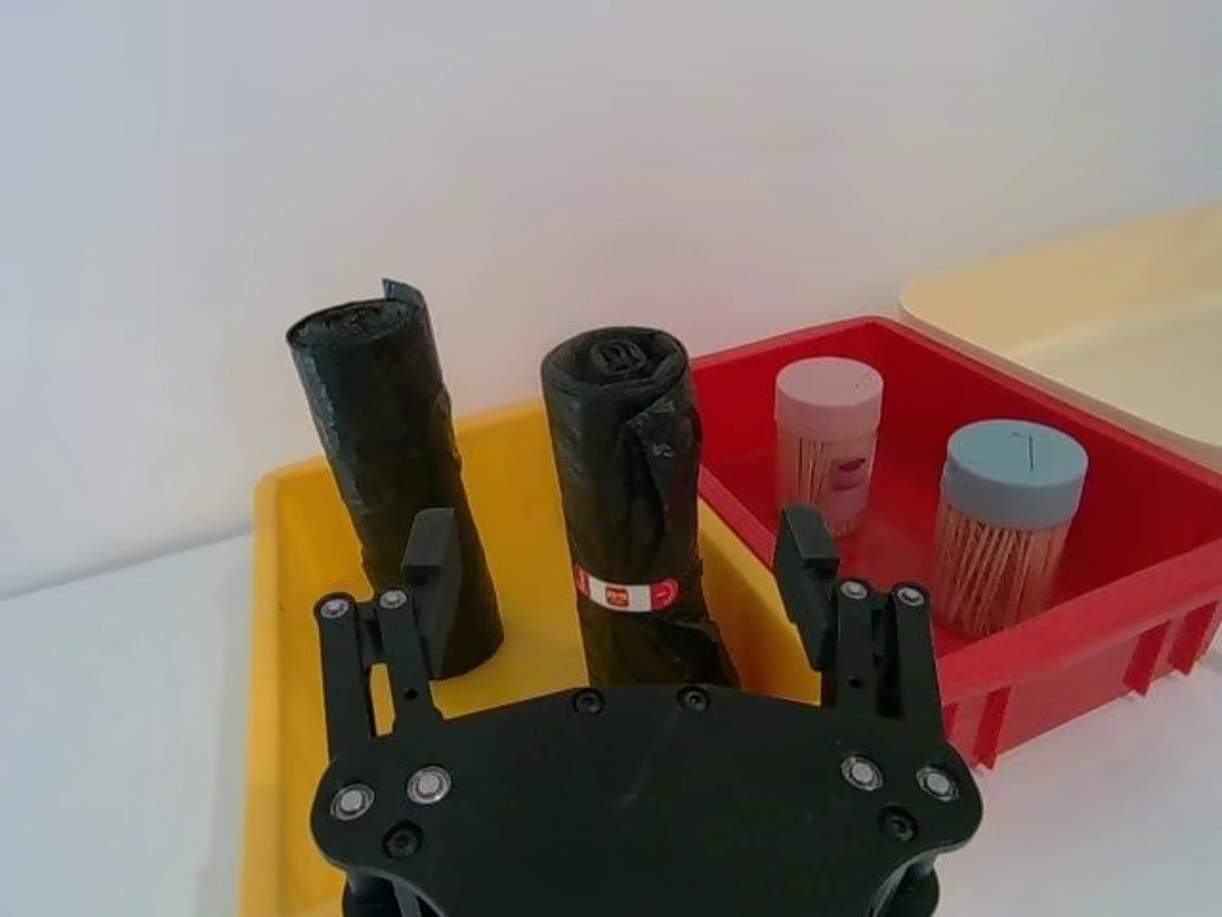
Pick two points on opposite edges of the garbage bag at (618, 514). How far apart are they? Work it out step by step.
Real size ≈ 4.0 cm
Edges: (567, 522), (697, 502)
Size in pixels = √((697 - 567)² + (522 - 502)²) = 132 px
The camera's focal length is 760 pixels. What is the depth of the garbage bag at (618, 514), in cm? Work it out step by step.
Distance = focal length × real size / size in pixels = 760 × 4.0 / 132 = 23.0 cm
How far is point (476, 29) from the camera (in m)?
0.381
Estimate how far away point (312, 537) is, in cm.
37.9
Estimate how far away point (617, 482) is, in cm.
20.8
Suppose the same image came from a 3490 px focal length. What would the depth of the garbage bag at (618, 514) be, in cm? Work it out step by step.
Distance = focal length × real size / size in pixels = 3490 × 4.0 / 132 = 105.8 cm
